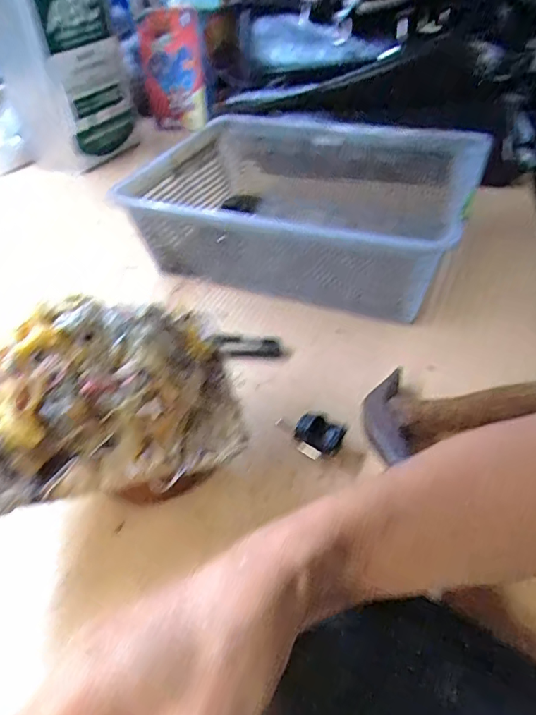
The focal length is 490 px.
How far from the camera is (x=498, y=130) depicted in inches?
27.52

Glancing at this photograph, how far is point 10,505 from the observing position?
224 mm

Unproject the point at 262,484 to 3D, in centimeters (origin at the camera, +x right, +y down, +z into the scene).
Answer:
(-0.3, 8.1, 31.0)

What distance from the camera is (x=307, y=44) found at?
638 millimetres

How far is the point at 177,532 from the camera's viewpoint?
0.281m

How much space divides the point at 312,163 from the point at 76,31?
1.193ft

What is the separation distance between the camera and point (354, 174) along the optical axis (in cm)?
56.0

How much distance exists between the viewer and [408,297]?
391mm

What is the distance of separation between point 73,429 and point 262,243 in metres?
0.230

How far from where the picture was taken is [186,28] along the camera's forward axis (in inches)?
28.39

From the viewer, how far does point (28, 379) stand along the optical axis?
0.216 metres

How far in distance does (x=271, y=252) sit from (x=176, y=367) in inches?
7.31

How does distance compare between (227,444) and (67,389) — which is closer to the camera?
(67,389)

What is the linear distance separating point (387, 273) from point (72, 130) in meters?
0.536

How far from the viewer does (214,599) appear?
0.517 ft

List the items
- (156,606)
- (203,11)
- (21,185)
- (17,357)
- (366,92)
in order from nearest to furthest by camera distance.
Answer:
1. (156,606)
2. (17,357)
3. (366,92)
4. (21,185)
5. (203,11)

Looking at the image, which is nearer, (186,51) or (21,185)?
(21,185)

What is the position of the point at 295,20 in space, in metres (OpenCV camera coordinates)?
(0.035, -0.436, 0.627)

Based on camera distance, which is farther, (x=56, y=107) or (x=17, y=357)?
(x=56, y=107)

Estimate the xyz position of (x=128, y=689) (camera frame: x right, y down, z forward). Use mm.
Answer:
(-41, 97, 142)

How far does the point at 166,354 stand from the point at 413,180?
1.334 feet

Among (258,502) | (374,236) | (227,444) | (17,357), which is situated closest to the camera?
(17,357)

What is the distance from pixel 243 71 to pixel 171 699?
2.723 ft
